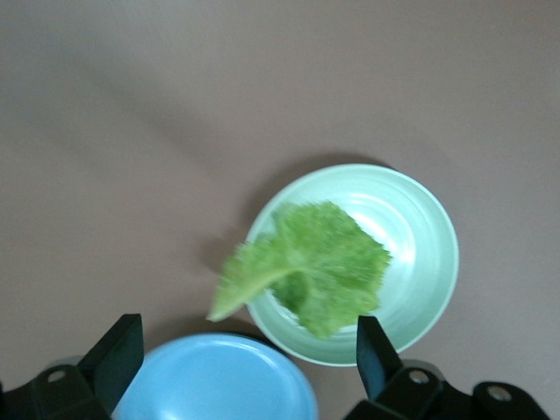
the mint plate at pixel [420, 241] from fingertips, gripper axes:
6 in right, 0 in up, 7 in forward
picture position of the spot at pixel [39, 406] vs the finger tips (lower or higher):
lower
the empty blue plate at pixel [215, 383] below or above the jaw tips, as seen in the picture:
below
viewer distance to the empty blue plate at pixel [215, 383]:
15 in
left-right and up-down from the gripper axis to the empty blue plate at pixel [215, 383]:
2 in left, 6 in down
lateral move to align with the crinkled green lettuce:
2 in right
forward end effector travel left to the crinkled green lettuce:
7 in
